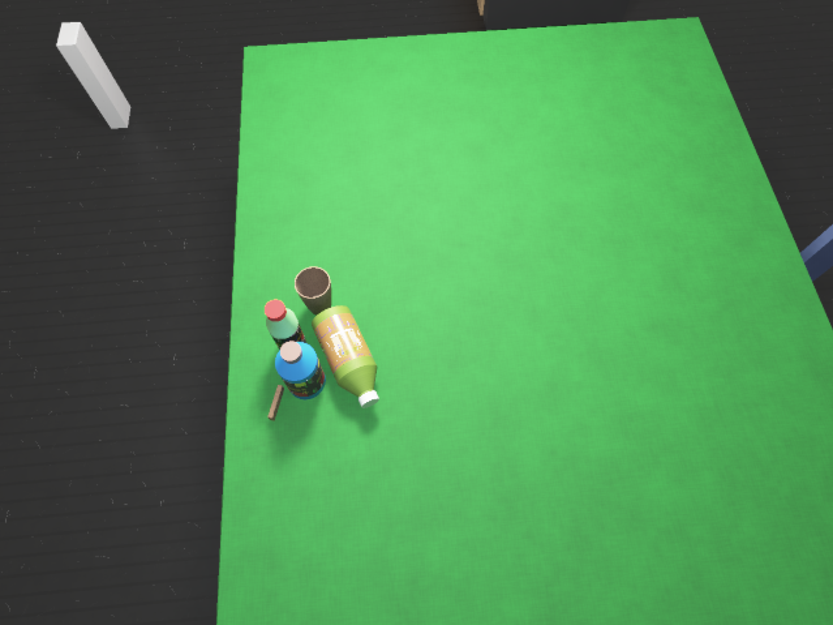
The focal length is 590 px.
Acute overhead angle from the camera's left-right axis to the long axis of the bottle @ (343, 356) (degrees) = 64
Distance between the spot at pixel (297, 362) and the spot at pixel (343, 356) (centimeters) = 8
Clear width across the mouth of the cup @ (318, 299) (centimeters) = 5
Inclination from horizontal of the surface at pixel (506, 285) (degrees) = 0
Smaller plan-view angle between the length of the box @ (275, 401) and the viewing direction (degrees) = 12
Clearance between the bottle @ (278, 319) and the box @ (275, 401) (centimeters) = 5
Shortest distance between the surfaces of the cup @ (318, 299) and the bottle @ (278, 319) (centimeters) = 3
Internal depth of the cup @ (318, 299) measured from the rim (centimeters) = 8
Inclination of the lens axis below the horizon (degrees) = 65
